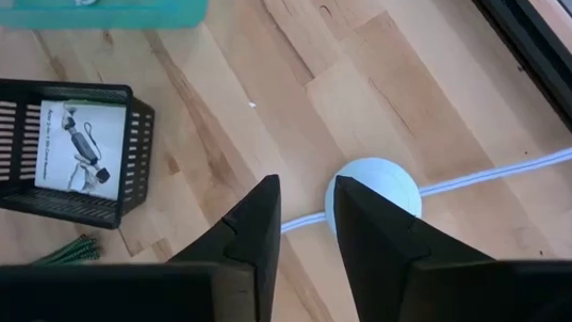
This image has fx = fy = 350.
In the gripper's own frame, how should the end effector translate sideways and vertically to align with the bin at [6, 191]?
Left: 264 mm; down: 104 mm
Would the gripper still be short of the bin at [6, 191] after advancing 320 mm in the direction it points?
No
